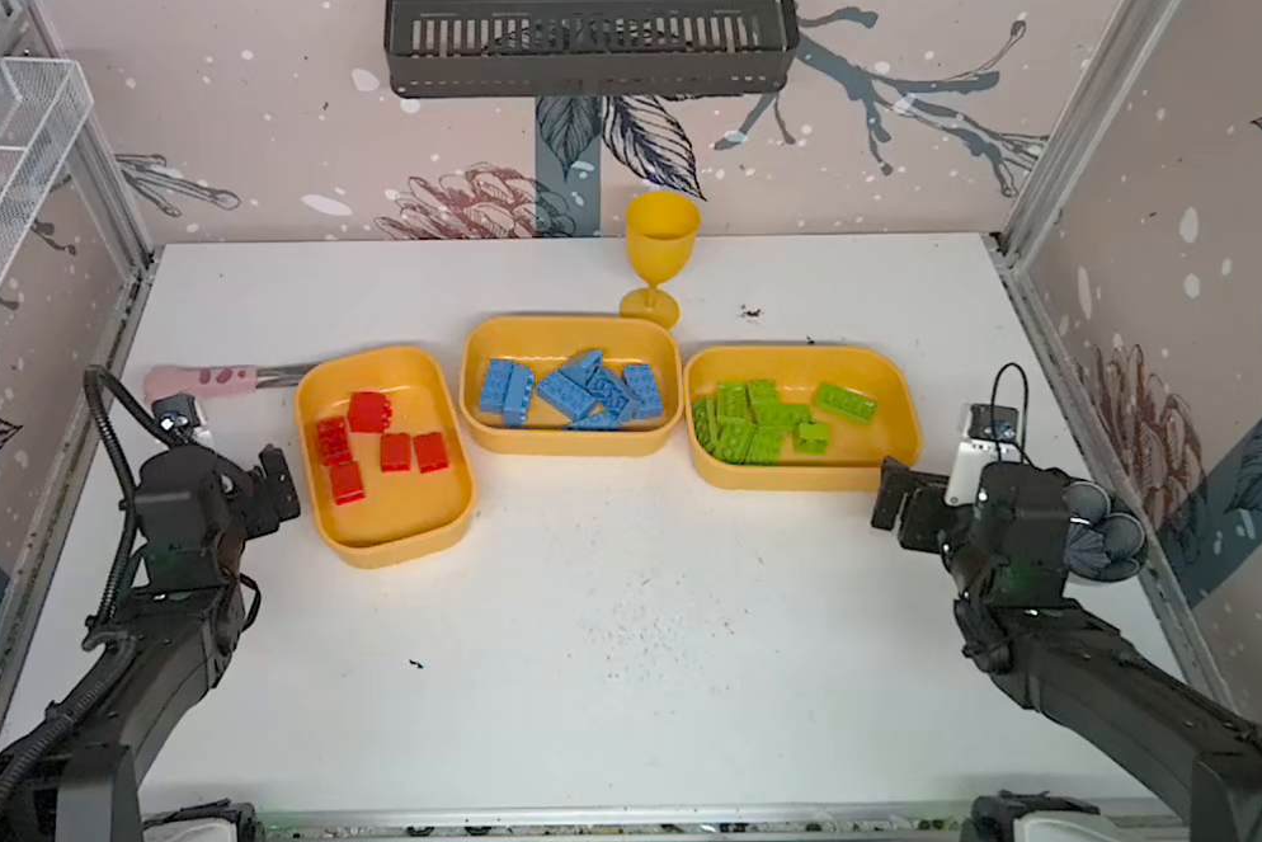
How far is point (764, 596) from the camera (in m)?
0.929
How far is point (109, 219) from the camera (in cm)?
122.1
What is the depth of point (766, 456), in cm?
102.5
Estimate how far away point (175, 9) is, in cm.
103.5
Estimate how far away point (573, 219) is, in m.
1.275
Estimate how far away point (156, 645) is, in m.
0.587
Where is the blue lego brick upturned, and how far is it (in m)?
(507, 385), 1.068 m
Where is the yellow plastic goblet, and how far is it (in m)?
(663, 230), 1.062 m
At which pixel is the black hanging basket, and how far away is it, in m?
(726, 26), 0.979 m
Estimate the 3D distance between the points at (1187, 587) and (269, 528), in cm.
93.8
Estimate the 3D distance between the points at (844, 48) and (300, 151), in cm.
67.9
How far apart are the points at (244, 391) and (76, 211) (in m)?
0.343
